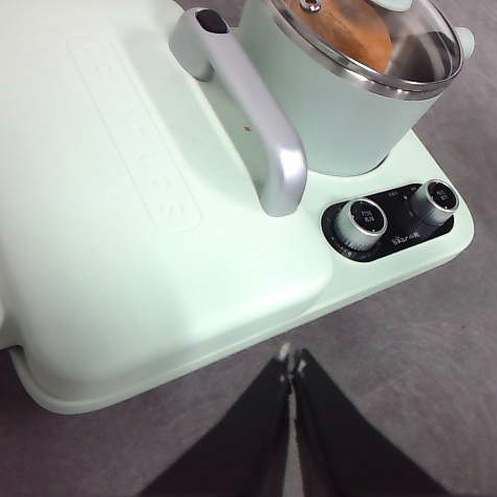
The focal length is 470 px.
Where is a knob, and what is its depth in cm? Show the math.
Pixel: (360, 224)
Edges: (343, 207), (376, 240)
Size in the image = sqrt((376 - 343)^2 + (240 - 207)^2) = 47 px
Actual size ≈ 3.2 cm
Depth = focal length * actual size / size in the image = 470 * 3.2 / 47 = 32.0 cm
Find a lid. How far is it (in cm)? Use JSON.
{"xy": [383, 55], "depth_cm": 35.0}
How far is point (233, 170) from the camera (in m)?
0.285
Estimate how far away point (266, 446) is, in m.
0.083
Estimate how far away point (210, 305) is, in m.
0.235
